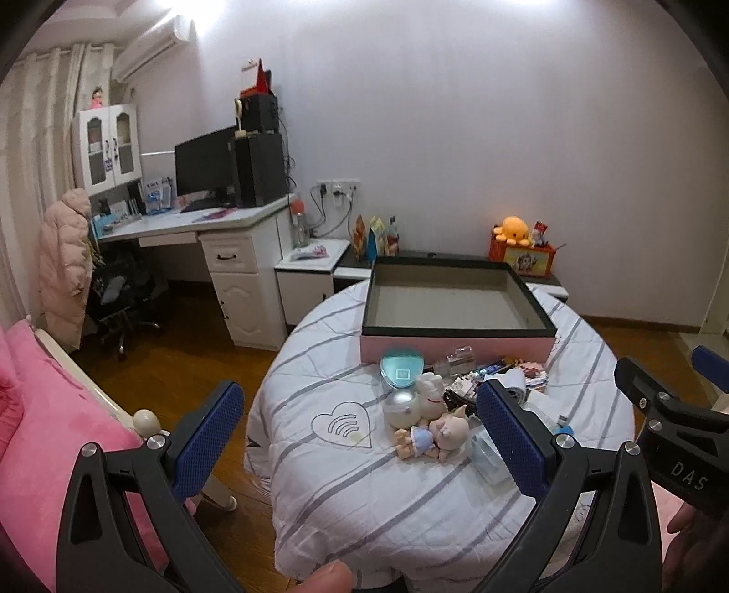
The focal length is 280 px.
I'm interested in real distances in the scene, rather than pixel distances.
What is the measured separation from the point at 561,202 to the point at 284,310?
169.0 centimetres

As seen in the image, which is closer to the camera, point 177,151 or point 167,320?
point 177,151

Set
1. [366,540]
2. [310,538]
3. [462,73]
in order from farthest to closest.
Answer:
[462,73]
[310,538]
[366,540]

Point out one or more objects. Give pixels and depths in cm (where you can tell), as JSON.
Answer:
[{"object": "teal round case", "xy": [401, 371], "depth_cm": 32.5}, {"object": "round table", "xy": [346, 492], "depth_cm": 22.3}, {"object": "pink bed", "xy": [49, 424]}, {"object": "pink coat", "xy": [63, 264]}, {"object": "doll", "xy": [433, 435], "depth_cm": 25.3}]

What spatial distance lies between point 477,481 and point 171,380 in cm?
155.5

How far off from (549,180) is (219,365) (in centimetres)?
207.7

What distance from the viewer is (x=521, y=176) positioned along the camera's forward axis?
1215mm

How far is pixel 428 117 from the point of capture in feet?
3.874

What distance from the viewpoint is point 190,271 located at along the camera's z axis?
6.776ft

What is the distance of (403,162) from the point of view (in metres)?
1.335

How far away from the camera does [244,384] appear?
1.260m

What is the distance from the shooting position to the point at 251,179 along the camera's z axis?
1203 millimetres

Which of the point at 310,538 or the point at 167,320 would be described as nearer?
the point at 310,538

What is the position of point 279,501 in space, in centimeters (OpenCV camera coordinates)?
(-8.7, 22.4, 24.6)

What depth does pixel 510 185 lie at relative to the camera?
1.257 m

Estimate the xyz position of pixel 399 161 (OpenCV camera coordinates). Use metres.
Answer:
(0.217, -0.729, 1.336)

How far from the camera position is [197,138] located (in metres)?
1.290

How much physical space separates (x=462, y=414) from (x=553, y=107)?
164.1 centimetres
